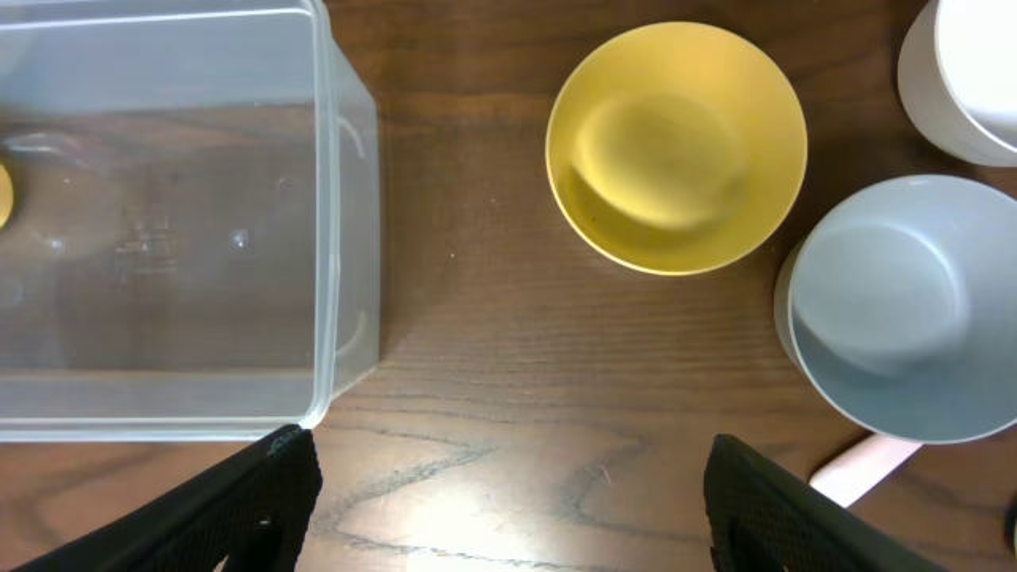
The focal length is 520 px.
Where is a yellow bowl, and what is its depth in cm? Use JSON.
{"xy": [676, 129], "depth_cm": 28.2}
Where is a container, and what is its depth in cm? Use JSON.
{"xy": [188, 124], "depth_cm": 30.8}
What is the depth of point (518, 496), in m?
0.285
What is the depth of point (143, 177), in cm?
30.9
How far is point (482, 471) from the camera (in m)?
0.287
